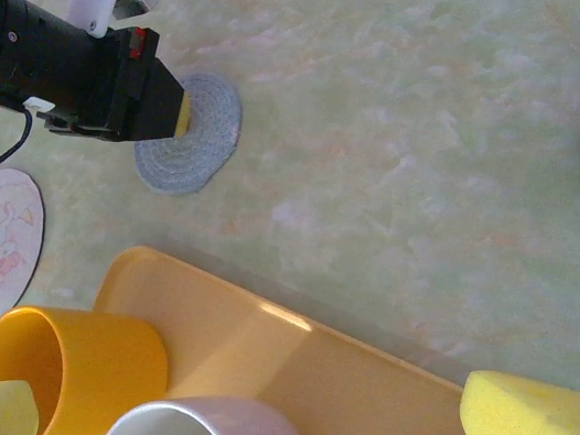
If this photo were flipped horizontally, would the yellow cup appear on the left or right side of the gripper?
Right.
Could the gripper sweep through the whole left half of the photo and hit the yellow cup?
Yes.
